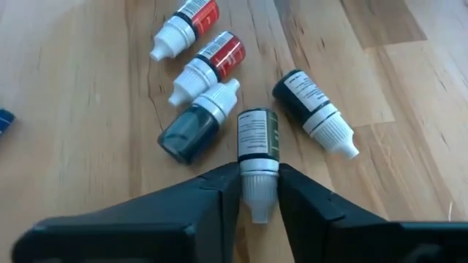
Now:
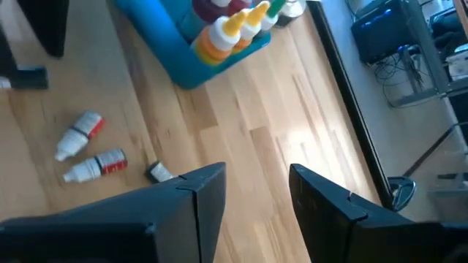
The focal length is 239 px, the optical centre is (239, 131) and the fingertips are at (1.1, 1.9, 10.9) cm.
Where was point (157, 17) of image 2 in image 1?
out of view
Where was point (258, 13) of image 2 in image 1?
out of view
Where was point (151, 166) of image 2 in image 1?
[286, 76]
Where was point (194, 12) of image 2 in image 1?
out of view
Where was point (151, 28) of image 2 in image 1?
out of view
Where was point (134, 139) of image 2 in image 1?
[263, 48]
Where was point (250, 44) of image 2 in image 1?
out of view
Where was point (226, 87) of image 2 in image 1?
out of view
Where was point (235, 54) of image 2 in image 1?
out of view
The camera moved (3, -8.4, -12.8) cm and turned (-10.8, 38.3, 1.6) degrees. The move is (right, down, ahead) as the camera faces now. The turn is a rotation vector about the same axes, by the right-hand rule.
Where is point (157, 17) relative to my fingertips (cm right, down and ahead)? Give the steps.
Same point in image 1: out of view, so can't triangulate
Estimated depth ≈ 22.5 cm
Right of the camera ≈ -7.8 cm
Down from the camera ≈ -10.9 cm
From the fingertips = (right, down, depth) - fingertips = (-7.8, -10.9, 22.5) - (1.1, 1.9, 10.9) = (-8.9, -12.8, 11.6) cm
Between the fingers? no
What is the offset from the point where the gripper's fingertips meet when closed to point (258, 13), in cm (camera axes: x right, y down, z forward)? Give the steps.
Same point in image 1: out of view, so can't triangulate
Estimated depth ≈ 22.8 cm
Right of the camera ≈ 1.9 cm
Down from the camera ≈ -11.4 cm
From the fingertips = (right, down, depth) - fingertips = (1.9, -11.4, 22.8) - (1.1, 1.9, 10.9) = (0.8, -13.3, 11.9) cm
Between the fingers? no
